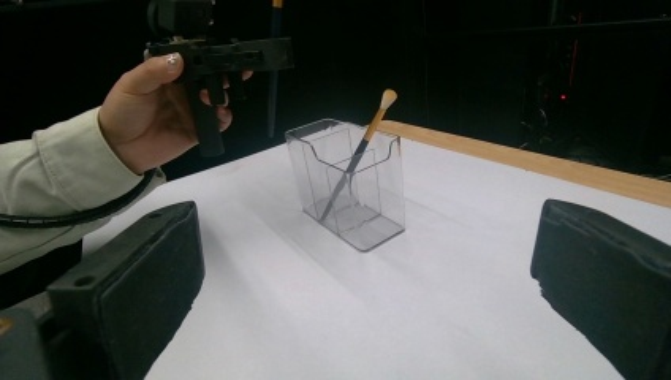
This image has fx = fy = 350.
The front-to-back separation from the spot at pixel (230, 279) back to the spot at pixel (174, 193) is 20 centimeters.
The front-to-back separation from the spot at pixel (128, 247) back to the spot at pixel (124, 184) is 29 centimeters.
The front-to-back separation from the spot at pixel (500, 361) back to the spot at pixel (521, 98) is 129 centimeters.
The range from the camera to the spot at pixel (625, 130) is 139 centimeters.
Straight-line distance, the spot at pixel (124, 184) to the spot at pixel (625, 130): 176 centimeters.
